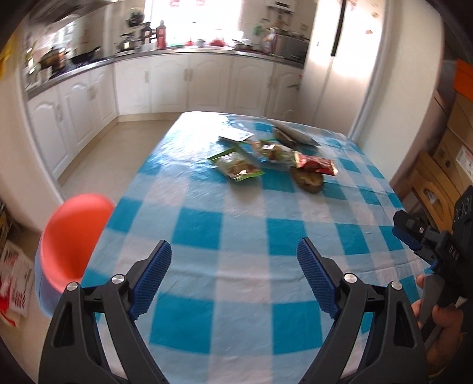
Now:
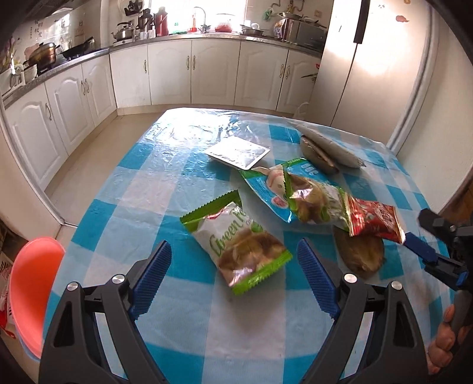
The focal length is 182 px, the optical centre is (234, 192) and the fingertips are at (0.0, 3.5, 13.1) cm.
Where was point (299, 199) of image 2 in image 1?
[265, 149]
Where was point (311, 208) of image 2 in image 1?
[272, 152]
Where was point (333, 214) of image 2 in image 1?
[285, 157]
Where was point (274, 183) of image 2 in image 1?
[254, 147]
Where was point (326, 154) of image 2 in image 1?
[289, 135]
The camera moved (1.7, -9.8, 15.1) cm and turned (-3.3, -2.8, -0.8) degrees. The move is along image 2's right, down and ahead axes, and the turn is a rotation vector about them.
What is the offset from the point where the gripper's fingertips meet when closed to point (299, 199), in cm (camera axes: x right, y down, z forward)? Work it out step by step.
Same point in image 1: (265, 149)
Lens distortion: small
Without the rotation = (265, 149) rotated by (3.3, 2.8, 0.8) degrees = (275, 138)
Disparity in y = 138 - 199 = -61 px
Pixels from centre = 138 - 192 = -54 px
Depth = (focal length × move down - pixels from centre × move ahead) / disparity = (182 × (-9.8) - (-54) × 15.1) / (-61) = (-1783.6 - (-815.4)) / (-61) = -968.2 / (-61) = 15.9 cm
Right of the camera ≈ 5.9 cm
Down from the camera ≈ 0.6 cm
Offset = (right, down, depth) - fingertips = (5.9, 0.6, 15.9) - (0.0, 3.5, 13.1) = (5.9, -2.9, 2.8) cm
If I closed now, would that point be between the fingertips? no
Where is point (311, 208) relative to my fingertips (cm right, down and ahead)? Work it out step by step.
Same point in image 1: (272, 152)
Lens distortion: small
Without the rotation = (272, 152) rotated by (3.3, 2.8, 0.8) degrees = (283, 141)
Disparity in y = 141 - 208 = -67 px
Pixels from centre = 141 - 192 = -51 px
Depth = (focal length × move down - pixels from centre × move ahead) / disparity = (182 × (-9.8) - (-51) × 15.1) / (-67) = (-1783.6 - (-770.1)) / (-67) = -1013.5 / (-67) = 15.1 cm
Right of the camera ≈ 6.9 cm
Down from the camera ≈ 1.3 cm
Offset = (right, down, depth) - fingertips = (6.9, 1.3, 15.1) - (0.0, 3.5, 13.1) = (6.9, -2.2, 2.0) cm
If I closed now, would that point be between the fingertips? no
